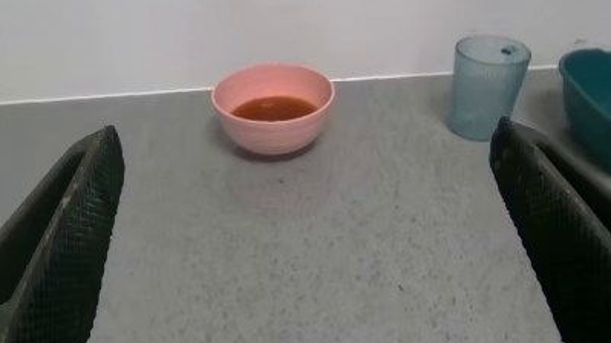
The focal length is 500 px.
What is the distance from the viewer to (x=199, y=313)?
1.398ft

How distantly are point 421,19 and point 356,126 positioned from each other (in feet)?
0.641

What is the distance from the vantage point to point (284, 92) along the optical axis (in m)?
0.659

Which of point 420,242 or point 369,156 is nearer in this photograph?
point 420,242

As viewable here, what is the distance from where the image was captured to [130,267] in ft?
1.526

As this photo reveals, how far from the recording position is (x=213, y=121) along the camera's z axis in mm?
672

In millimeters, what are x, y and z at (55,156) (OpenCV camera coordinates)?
(-319, -18, 610)

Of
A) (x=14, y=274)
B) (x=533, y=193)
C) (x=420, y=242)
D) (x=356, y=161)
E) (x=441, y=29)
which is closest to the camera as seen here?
(x=14, y=274)

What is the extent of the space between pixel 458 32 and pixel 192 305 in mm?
546

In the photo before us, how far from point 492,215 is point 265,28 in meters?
0.395

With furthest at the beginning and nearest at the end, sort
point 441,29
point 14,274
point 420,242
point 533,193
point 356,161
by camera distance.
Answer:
point 441,29 > point 356,161 > point 420,242 > point 533,193 > point 14,274

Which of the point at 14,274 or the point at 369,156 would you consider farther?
the point at 369,156

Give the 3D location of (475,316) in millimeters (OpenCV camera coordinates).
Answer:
(141, 121, 426)

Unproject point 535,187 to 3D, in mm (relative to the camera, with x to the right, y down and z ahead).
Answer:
(48, 3, 106)

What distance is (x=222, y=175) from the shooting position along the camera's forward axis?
578 mm

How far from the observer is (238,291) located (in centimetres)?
44.5

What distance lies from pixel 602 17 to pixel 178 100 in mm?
632

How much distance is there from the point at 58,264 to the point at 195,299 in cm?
37.2

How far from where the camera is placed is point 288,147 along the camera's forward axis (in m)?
0.575

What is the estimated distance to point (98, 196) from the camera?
0.335 feet

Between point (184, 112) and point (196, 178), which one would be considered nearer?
point (196, 178)

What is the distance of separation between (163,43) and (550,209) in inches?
26.70

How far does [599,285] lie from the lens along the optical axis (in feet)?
0.285
